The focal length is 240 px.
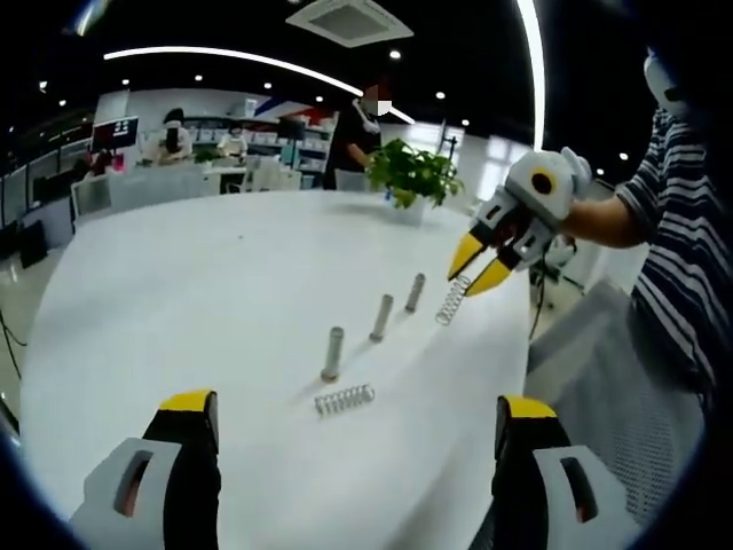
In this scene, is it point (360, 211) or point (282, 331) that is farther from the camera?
point (360, 211)

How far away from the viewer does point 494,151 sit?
147.14 inches

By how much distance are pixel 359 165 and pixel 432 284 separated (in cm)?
126.8

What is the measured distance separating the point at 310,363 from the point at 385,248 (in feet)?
1.356

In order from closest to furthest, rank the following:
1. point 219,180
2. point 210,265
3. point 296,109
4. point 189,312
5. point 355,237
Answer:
point 189,312 → point 210,265 → point 355,237 → point 219,180 → point 296,109

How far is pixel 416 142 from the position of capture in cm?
462.3

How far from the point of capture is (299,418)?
0.171 metres

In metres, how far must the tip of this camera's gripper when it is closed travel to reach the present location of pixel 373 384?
0.112

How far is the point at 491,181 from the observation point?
393.3 centimetres

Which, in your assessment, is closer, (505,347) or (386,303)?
(386,303)

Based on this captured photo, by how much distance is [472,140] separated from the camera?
3.928 metres

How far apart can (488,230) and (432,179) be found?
0.718 m

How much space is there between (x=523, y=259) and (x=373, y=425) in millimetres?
205

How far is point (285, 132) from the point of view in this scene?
315.8 cm

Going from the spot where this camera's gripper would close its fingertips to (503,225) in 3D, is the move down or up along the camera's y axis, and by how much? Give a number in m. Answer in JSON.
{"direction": "up", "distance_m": 0.121}

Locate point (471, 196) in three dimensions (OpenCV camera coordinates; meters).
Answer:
(2.123, -1.732, 4.275)

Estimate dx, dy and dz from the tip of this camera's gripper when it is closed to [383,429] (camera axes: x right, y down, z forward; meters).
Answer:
(0.012, 0.063, 0.061)

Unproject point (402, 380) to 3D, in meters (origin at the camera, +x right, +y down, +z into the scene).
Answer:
(0.039, 0.098, 0.230)

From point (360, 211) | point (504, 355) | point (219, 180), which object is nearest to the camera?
point (504, 355)

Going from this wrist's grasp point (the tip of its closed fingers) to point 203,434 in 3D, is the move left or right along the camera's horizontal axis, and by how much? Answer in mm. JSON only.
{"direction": "left", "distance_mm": 58}

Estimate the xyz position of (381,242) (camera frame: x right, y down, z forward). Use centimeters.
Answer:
(4.6, -10.9, 63.3)

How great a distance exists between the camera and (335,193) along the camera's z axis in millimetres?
1381

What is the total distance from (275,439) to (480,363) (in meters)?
0.247

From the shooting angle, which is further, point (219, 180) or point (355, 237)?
point (219, 180)

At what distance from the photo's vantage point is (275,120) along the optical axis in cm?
398.2

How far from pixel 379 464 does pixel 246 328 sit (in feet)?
0.651

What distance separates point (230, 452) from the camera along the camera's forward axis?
0.126m
